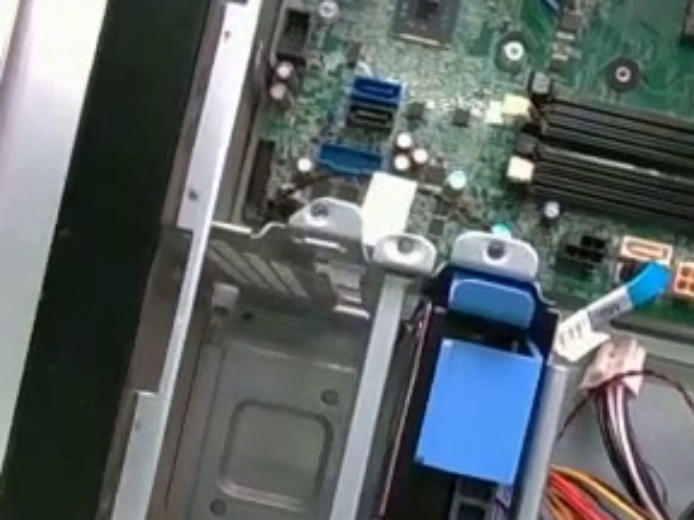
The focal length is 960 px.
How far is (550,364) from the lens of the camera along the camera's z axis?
0.657 ft

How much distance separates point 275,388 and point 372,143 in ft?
0.31

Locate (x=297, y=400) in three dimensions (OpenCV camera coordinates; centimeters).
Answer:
(-1.8, 5.1, 34.4)

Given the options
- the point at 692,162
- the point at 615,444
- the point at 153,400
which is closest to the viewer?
the point at 153,400

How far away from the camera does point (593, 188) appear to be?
1.083ft

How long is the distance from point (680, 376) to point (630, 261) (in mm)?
48

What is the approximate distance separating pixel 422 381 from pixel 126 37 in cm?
8.7

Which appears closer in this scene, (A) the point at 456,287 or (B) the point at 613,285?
(A) the point at 456,287

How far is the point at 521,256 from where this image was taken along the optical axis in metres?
0.19

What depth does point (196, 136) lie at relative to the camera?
0.612 ft

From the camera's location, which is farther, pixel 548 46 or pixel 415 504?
pixel 548 46

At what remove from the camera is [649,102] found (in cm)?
34.0

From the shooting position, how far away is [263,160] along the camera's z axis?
13.26 inches

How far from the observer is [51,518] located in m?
0.17

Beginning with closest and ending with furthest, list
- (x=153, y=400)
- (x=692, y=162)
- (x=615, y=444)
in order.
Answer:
(x=153, y=400)
(x=615, y=444)
(x=692, y=162)

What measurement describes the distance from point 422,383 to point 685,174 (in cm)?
18.2

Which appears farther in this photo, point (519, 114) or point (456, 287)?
point (519, 114)

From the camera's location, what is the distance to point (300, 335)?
0.35m

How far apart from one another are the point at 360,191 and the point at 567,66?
0.09m

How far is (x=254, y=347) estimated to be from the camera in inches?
13.63

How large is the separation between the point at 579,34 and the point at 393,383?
0.19 meters

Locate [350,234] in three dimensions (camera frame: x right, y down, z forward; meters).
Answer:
(0.001, -0.005, 0.192)

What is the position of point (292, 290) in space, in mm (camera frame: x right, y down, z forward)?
(-18, 10, 315)
